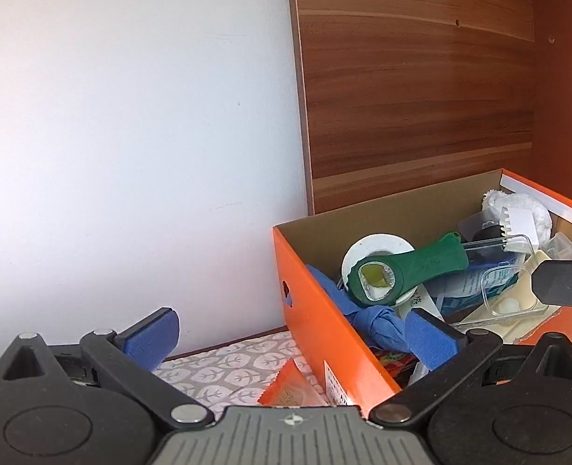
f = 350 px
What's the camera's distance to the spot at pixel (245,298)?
30.0 centimetres

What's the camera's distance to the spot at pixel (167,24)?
19.9 centimetres

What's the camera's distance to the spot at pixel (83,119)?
20.3 centimetres

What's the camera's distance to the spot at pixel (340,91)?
25.0 centimetres

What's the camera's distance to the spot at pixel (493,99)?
31.3 centimetres

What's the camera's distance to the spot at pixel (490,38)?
28.2 centimetres

